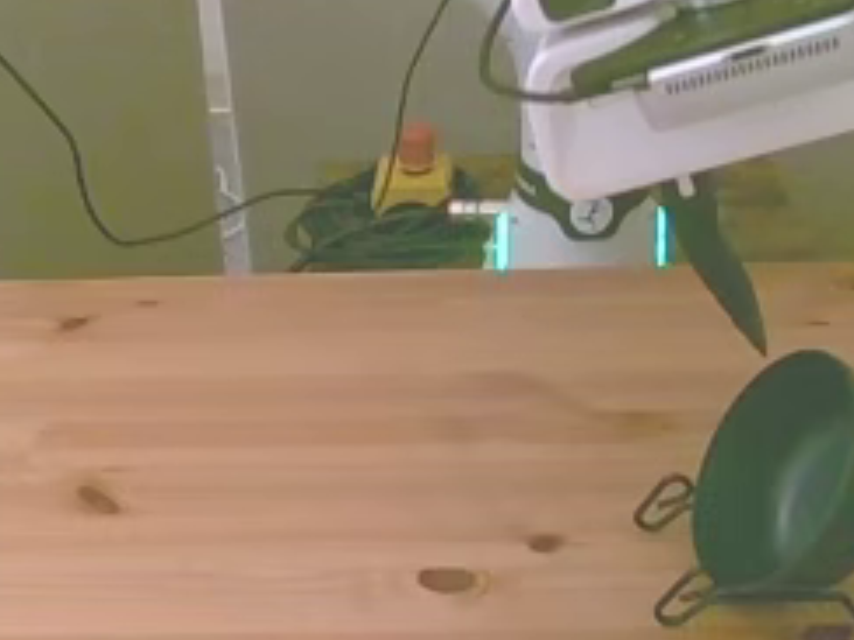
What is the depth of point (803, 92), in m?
0.544
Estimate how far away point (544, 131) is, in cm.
57.2
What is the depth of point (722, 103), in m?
0.554
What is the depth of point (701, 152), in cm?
56.6
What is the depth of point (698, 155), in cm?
56.7
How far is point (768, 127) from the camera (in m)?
0.555
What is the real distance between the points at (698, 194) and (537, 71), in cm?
8.9
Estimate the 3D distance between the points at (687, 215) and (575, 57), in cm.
9.0
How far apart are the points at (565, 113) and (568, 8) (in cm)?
5.0
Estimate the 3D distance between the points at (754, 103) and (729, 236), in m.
0.064
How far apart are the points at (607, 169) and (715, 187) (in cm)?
4.6
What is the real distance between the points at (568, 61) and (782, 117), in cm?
8.8
